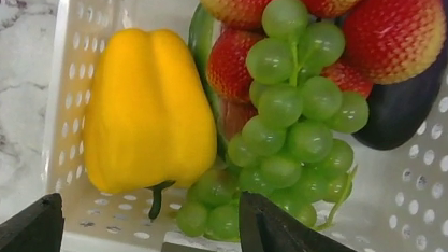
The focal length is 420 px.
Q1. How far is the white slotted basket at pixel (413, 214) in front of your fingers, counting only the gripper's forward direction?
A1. Roughly 41 millimeters.

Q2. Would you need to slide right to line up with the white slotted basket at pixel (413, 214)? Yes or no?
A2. Yes.

